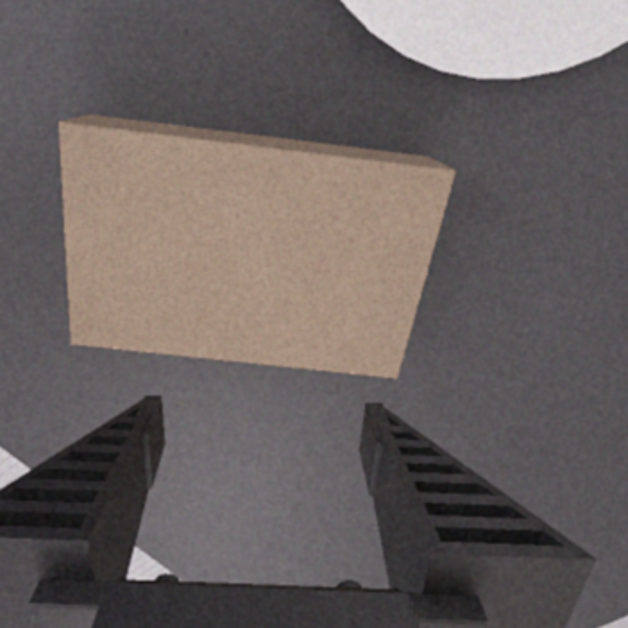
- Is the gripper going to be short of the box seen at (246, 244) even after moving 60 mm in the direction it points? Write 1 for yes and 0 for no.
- 1
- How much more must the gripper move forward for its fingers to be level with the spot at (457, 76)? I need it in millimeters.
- 170 mm
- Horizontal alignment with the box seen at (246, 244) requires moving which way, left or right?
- left
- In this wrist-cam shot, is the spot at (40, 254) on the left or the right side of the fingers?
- left
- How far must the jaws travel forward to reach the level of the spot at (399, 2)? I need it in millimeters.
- 156 mm
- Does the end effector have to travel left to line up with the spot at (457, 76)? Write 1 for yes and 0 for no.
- 0
